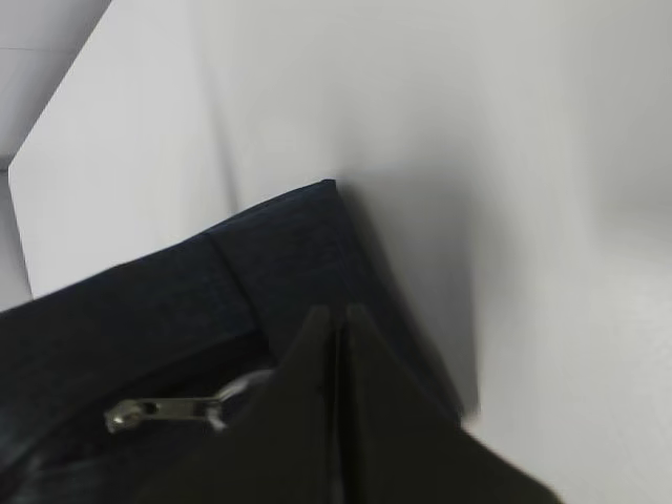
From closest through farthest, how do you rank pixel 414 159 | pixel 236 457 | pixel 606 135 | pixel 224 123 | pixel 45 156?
pixel 236 457 → pixel 606 135 → pixel 414 159 → pixel 224 123 → pixel 45 156

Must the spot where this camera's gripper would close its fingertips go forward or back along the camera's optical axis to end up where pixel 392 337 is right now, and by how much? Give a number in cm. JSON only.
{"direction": "forward", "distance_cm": 9.6}

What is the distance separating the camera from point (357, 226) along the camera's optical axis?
252 mm

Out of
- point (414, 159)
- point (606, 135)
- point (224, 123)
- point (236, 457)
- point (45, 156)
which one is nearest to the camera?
point (236, 457)

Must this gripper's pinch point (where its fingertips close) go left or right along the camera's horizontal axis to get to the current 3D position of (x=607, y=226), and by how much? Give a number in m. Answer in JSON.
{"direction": "right", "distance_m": 0.088}

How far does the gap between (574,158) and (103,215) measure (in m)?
0.46

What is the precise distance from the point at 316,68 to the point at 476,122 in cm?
9.3

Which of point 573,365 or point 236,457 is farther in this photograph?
point 573,365

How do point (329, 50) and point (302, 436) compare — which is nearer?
point (302, 436)

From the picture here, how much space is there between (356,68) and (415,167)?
54mm

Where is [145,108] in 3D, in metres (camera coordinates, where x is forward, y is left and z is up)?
(0.397, 0.148, 0.095)

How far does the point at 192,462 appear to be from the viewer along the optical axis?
0.208ft

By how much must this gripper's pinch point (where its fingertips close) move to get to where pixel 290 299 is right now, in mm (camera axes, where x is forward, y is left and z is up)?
(77, 17, 0)

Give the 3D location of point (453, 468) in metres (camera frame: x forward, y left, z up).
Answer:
(0.062, -0.014, -0.028)

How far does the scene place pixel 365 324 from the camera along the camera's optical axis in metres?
0.11

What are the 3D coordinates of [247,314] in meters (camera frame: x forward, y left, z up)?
(0.190, 0.034, -0.030)

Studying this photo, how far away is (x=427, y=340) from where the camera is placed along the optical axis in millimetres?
234

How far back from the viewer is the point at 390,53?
0.714 ft

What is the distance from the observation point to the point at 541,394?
0.647ft

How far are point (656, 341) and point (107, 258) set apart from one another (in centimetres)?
48.8

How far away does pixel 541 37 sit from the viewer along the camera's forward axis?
172mm

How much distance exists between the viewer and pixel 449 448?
67 mm

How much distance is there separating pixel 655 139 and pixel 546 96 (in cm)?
3.7

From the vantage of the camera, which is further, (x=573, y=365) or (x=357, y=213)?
(x=357, y=213)

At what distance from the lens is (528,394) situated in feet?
0.66

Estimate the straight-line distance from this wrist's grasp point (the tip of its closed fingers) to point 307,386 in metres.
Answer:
0.04
